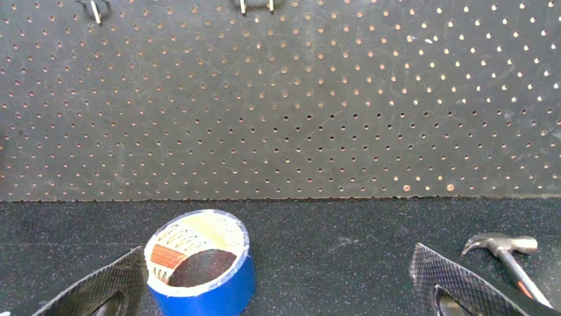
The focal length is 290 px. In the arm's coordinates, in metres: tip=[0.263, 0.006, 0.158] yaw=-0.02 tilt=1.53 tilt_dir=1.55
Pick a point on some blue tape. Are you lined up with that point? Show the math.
Blue tape: at (223, 301)
Spot straight below the gripper: below the picture
Gap right in the picture ~ -0.050 m
Gap up in the picture ~ 0.061 m
Picture right, in the arm's axes = (cos(yaw), sin(yaw)) = (cos(-0.02), sin(-0.02)) = (1.000, -0.020)
Picture up, in the arm's axes = (-sin(yaw), cos(yaw)) = (0.020, 1.000)
Move = gap right * picture right + gap up * picture up = -0.050 * (1.000, -0.020) + 0.061 * (0.020, 1.000) = (-0.049, 0.062) m
Goal = tip + move = (0.263, 0.006) + (-0.049, 0.062) = (0.214, 0.068) m
Distance to move = sqrt((-0.049)**2 + 0.062**2) = 0.079 m
Lined up (within 0.02 m)? 0.079 >= 0.02, so no
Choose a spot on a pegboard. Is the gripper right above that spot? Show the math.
Pegboard: at (326, 97)
Spot straight below the gripper: below the picture
Gap right in the picture ~ 0.045 m
Gap up in the picture ~ 0.235 m
Picture right, in the arm's axes = (cos(yaw), sin(yaw)) = (cos(-0.02), sin(-0.02)) = (1.000, -0.020)
Picture up, in the arm's axes = (-sin(yaw), cos(yaw)) = (0.020, 1.000)
Move = gap right * picture right + gap up * picture up = 0.045 * (1.000, -0.020) + 0.235 * (0.020, 1.000) = (0.050, 0.234) m
Goal = tip + move = (0.263, 0.006) + (0.050, 0.234) = (0.313, 0.240) m
Distance to move = sqrt(0.050**2 + 0.234**2) = 0.239 m
Lined up (within 0.02 m)? 0.239 >= 0.02, so no
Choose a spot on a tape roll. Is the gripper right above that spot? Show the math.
Tape roll: at (197, 250)
Spot straight below the gripper: below the picture
Gap right in the picture ~ -0.094 m
Gap up in the picture ~ 0.135 m
Picture right, in the arm's axes = (cos(yaw), sin(yaw)) = (cos(-0.02), sin(-0.02)) = (1.000, -0.020)
Picture up, in the arm's axes = (-sin(yaw), cos(yaw)) = (0.020, 1.000)
Move = gap right * picture right + gap up * picture up = -0.094 * (1.000, -0.020) + 0.135 * (0.020, 1.000) = (-0.091, 0.137) m
Goal = tip + move = (0.263, 0.006) + (-0.091, 0.137) = (0.172, 0.143) m
Distance to move = sqrt((-0.091)**2 + 0.137**2) = 0.164 m
Lined up (within 0.02 m)? 0.164 >= 0.02, so no
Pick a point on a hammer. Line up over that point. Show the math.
Hammer: at (501, 244)
Spot straight below the gripper: below the picture
Gap right in the picture ~ 0.199 m
Gap up in the picture ~ 0.122 m
Picture right, in the arm's axes = (cos(yaw), sin(yaw)) = (cos(-0.02), sin(-0.02)) = (1.000, -0.020)
Picture up, in the arm's axes = (-sin(yaw), cos(yaw)) = (0.020, 1.000)
Move = gap right * picture right + gap up * picture up = 0.199 * (1.000, -0.020) + 0.122 * (0.020, 1.000) = (0.201, 0.118) m
Goal = tip + move = (0.263, 0.006) + (0.201, 0.118) = (0.464, 0.124) m
Distance to move = sqrt(0.201**2 + 0.118**2) = 0.233 m
Lined up before the move (within 0.02 m)? 0.233 >= 0.02, so no
